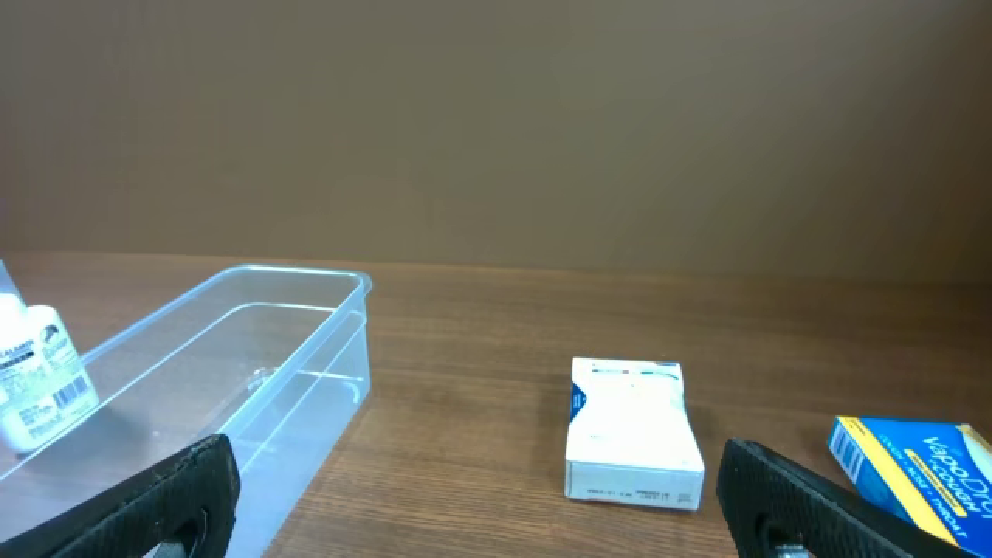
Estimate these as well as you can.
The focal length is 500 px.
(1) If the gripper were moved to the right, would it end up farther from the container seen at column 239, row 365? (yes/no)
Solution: yes
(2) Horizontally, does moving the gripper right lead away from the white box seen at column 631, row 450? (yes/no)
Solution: no
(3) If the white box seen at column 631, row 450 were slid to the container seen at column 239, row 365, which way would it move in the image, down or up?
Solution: up
